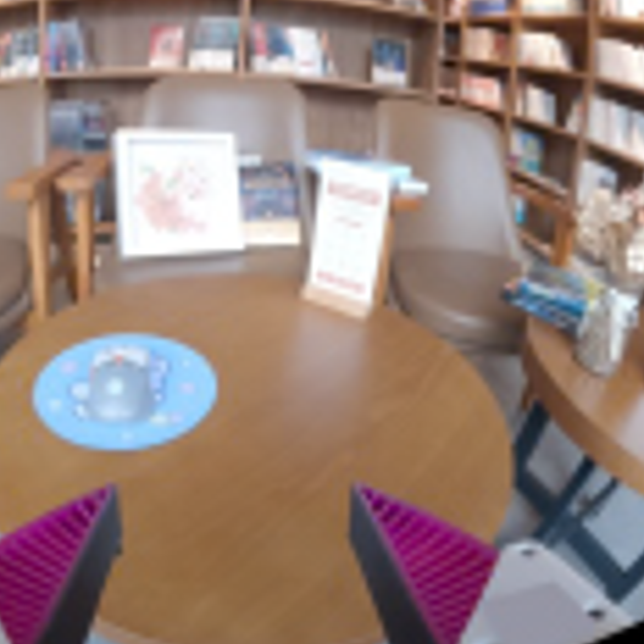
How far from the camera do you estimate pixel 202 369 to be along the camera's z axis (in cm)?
54.9

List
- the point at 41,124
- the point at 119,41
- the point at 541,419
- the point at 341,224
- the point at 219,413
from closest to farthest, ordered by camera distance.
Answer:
the point at 219,413 < the point at 341,224 < the point at 541,419 < the point at 41,124 < the point at 119,41

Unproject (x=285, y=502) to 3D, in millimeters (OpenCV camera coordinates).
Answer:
(-27, 157, 405)

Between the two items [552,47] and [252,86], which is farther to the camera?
[552,47]

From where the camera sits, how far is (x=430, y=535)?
0.124 meters

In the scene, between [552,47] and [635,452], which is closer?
[635,452]

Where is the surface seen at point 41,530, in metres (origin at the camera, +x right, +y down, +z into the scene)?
(-0.074, 0.058, 0.108)

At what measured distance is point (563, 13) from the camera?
2136mm

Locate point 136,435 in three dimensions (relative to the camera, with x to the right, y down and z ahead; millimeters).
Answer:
(-176, 112, 437)

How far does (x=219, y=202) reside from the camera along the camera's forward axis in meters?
1.086

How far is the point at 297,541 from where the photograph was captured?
37.1cm

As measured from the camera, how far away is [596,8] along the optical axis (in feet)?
6.146

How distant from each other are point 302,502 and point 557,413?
0.421m

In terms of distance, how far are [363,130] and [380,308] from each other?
184.9 centimetres

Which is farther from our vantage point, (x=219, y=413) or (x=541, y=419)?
(x=541, y=419)

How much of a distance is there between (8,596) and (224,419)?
1.346 feet

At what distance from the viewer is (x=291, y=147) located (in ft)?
4.021

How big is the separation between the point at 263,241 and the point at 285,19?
57.05 inches

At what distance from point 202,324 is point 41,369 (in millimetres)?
223

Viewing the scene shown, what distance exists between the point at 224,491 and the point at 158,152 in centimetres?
84.8

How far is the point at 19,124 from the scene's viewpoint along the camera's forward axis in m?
1.029

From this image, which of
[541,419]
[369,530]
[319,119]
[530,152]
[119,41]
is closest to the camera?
[369,530]

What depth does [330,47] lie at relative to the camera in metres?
2.068
